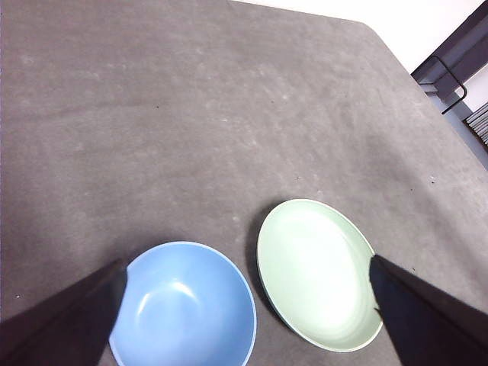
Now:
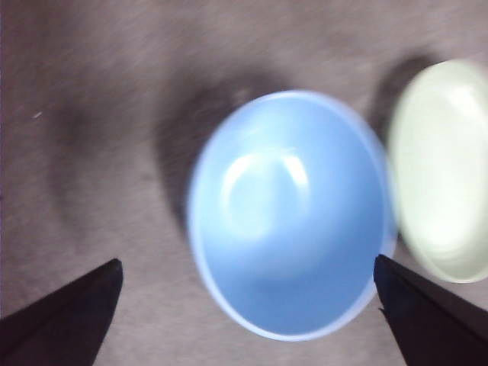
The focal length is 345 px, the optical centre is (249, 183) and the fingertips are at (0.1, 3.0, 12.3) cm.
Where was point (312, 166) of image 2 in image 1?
[200, 290]
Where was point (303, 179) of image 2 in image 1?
[195, 300]
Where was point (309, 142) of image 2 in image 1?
[194, 273]
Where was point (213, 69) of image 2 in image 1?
[129, 244]
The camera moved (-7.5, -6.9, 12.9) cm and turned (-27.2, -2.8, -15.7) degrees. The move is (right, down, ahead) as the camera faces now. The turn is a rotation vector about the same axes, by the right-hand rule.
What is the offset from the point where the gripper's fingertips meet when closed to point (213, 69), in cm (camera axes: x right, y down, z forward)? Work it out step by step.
In image 1: (129, 244)
Lens distortion: small
Without the rotation = (129, 244) rotated by (27.2, 2.8, 15.7) degrees = (153, 44)
Shift in x = 153 - 213 = -60 px
Pixels from centre = 153 - 249 = -96 px
Depth = (focal length * move right - pixels from centre * move ahead) / shift = (345 * (-7.5) - (-96) * 12.9) / (-60) = (-2587.5 - (-1238.4)) / (-60) = -1349.1 / (-60) = 22.5 cm
Right of the camera = (x - centre x) * depth / focal length = (213 - 249) * 22.5 / 345 = -2.3 cm
Down from the camera = (y - centre y) * depth / focal length = (69 - 183) * 22.5 / 345 = -7.4 cm
Offset = (right, down, depth) - fingertips = (-2.3, -7.4, 22.5) - (0.1, 3.0, 12.3) = (-2.4, -10.4, 10.2) cm
Between the fingers? no
